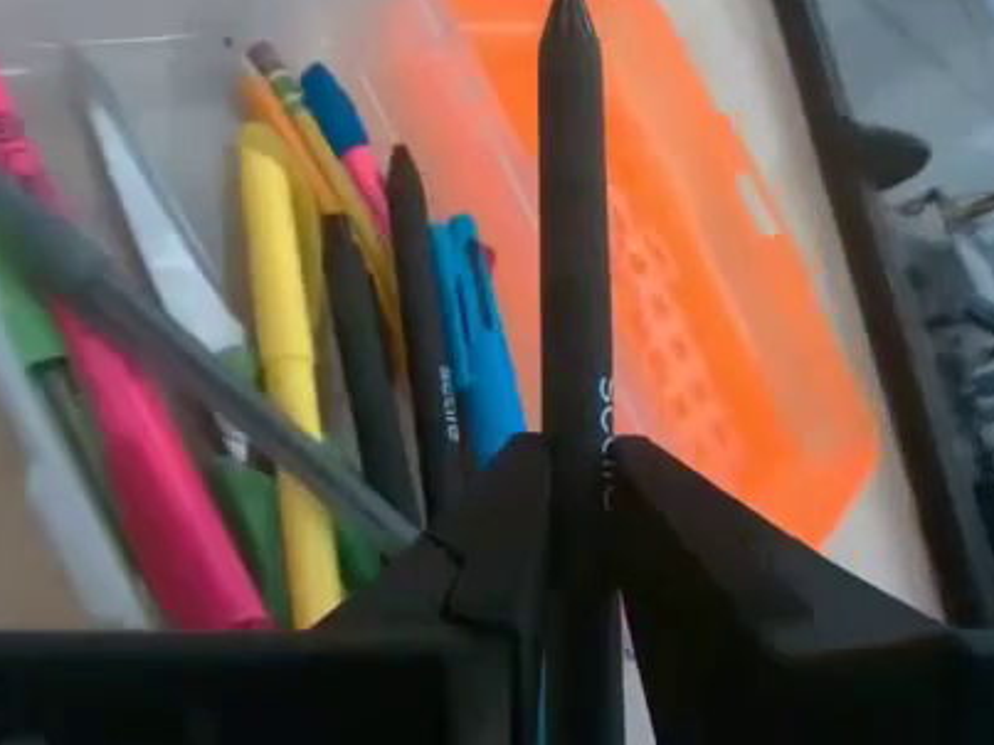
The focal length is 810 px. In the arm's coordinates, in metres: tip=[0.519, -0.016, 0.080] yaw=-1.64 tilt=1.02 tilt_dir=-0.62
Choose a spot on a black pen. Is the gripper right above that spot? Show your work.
Black pen: pixel (568, 275)
Where the gripper would land: (322, 543)
Offset right in the image ≈ -0.012 m (measured in the arm's xy plane; from this camera angle, the point appears right of the landing spot)
Offset up in the image ≈ 0.020 m
Image right, in the arm's axes = (cos(yaw), sin(yaw)) = (cos(-1.64), sin(-1.64)) = (-0.069, -0.998)
Image up, in the arm's axes = (-sin(yaw), cos(yaw)) = (0.998, -0.069)
Move = offset right * image right + offset up * image up = -0.012 * (-0.069, -0.998) + 0.020 * (0.998, -0.069) = (0.021, 0.011) m
Goal = tip + move = (0.519, -0.016) + (0.021, 0.011) = (0.540, -0.005) m
Distance to move = sqrt(0.021^2 + 0.011^2) = 0.024 m
Lined up (within 0.02 m)? 0.024 >= 0.02, so no
